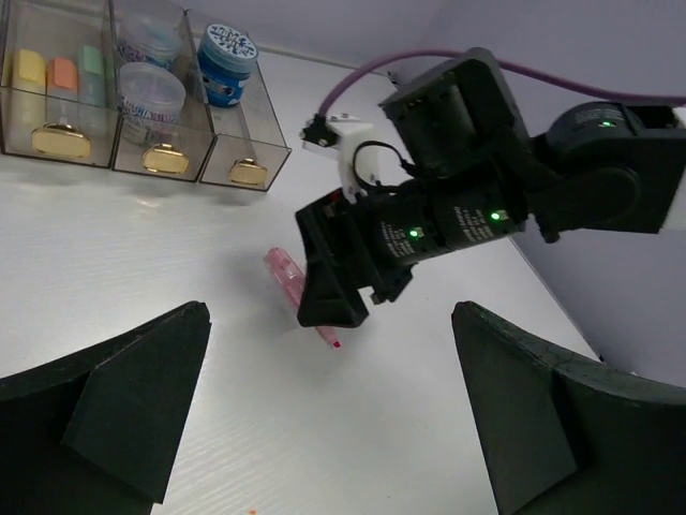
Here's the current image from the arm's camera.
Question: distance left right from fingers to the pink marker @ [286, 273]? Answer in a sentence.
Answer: I'd say 2.0 in left.

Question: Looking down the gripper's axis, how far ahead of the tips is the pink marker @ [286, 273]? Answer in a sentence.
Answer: That'd be 6.6 in.

